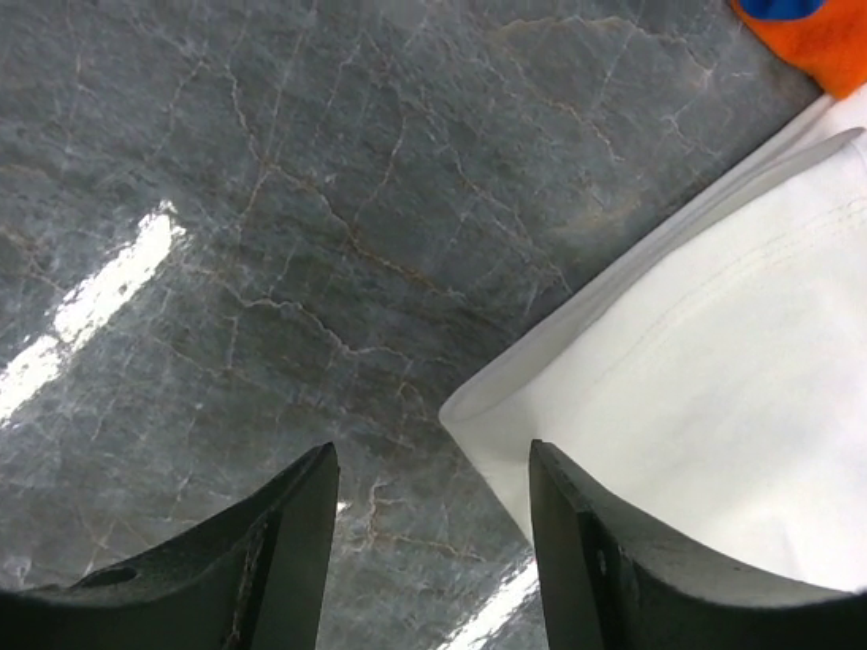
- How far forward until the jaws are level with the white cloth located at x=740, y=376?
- About 4.1 centimeters.
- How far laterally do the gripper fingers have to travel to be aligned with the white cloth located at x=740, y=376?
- About 9.4 centimeters to the right, I think.
